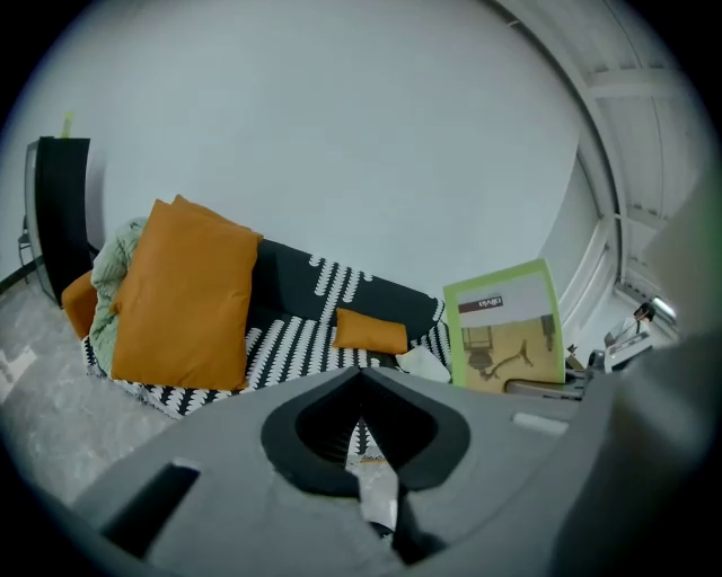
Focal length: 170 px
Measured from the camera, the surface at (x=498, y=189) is 70.4 centimetres away.
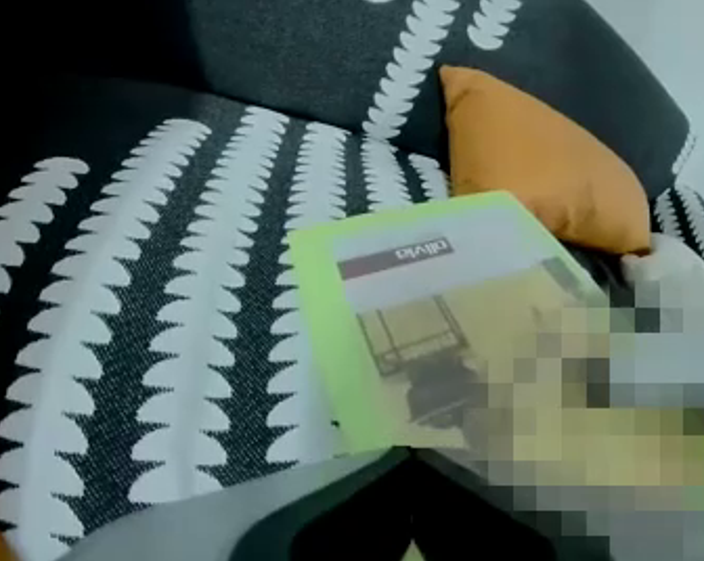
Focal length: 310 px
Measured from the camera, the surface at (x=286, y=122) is 33.1 centimetres away.
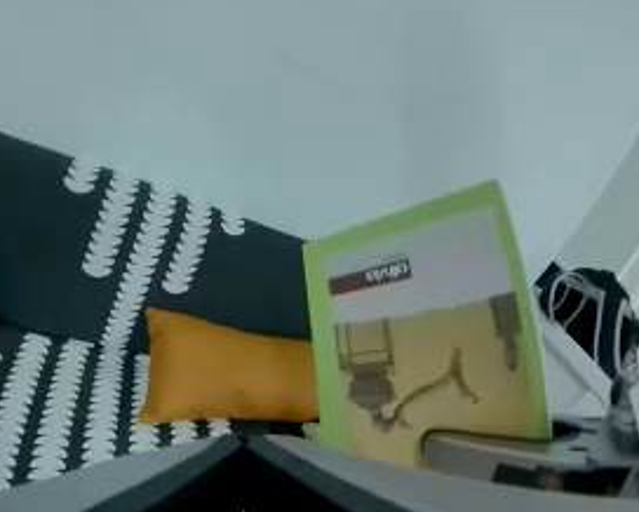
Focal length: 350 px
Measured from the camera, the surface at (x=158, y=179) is 53.5 centimetres away.
